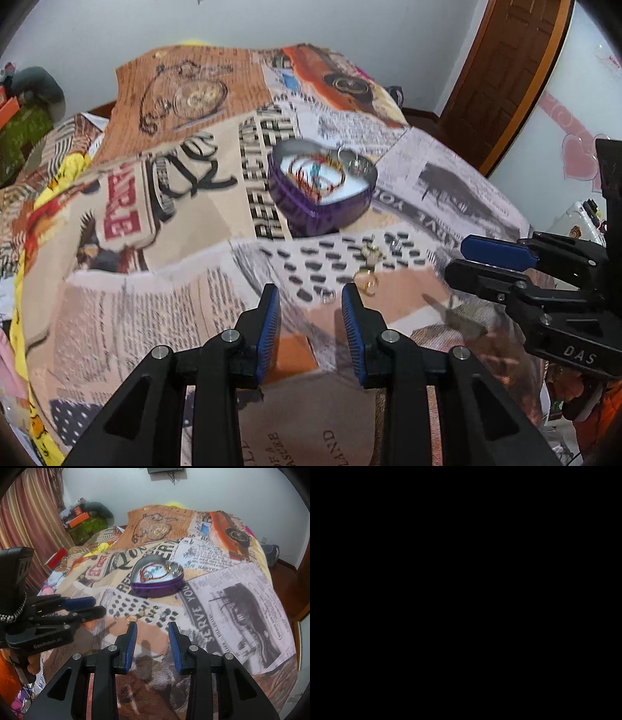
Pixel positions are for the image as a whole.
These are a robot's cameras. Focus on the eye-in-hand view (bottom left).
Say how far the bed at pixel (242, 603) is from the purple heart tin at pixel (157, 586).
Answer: 15.8 cm
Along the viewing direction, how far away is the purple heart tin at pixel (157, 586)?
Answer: 20.2 cm
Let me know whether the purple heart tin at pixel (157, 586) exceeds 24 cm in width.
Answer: no
